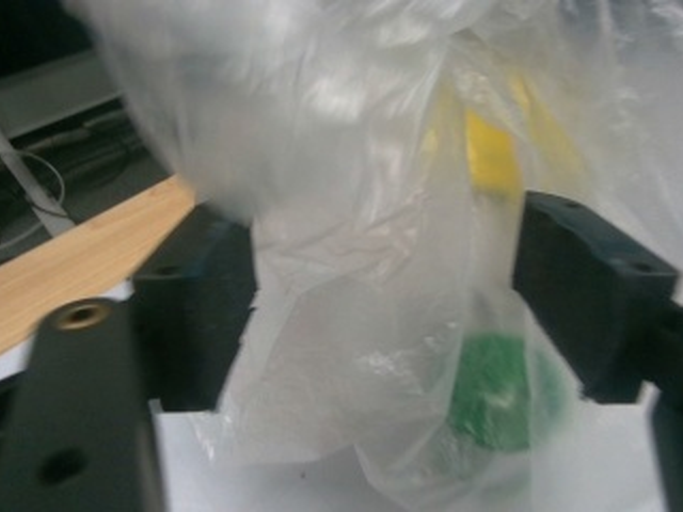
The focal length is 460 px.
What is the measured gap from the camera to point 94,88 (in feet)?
4.55

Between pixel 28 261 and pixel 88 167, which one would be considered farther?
pixel 88 167

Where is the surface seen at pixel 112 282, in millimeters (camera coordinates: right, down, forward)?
(-134, 16, 277)

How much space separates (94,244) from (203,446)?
0.590 feet

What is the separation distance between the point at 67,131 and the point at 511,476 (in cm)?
193.2

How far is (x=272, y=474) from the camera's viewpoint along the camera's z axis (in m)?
0.18

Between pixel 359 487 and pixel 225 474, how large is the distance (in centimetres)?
5.2

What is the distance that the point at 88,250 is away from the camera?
11.98 inches

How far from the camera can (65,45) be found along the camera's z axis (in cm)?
128.8

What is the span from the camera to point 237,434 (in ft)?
0.61

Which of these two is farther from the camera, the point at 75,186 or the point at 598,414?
the point at 75,186

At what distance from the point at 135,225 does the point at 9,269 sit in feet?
0.26

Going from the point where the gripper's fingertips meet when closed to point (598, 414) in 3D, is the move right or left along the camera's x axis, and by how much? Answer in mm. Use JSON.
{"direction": "right", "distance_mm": 92}

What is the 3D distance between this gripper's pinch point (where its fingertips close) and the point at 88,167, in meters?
1.72

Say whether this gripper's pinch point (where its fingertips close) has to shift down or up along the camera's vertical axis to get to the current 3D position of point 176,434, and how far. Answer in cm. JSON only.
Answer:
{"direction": "down", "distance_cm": 7.8}

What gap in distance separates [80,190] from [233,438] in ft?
5.05

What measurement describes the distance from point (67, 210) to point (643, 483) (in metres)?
1.58

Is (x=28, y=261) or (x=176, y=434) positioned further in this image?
(x=28, y=261)

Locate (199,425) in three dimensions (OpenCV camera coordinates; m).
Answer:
(-0.058, 0.070, 0.193)

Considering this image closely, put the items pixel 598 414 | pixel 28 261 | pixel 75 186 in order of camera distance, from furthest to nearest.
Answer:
pixel 75 186 > pixel 28 261 > pixel 598 414

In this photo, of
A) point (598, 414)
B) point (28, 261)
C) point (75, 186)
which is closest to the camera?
point (598, 414)

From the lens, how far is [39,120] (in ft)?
4.35

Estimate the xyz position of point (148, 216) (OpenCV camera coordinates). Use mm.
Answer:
(-131, -27, 321)

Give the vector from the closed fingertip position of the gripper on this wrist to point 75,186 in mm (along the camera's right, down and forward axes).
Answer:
(-849, -215, 1391)

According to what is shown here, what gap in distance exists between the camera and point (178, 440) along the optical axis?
0.19 m

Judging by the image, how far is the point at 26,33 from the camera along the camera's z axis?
121.7cm

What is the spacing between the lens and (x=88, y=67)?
4.429ft
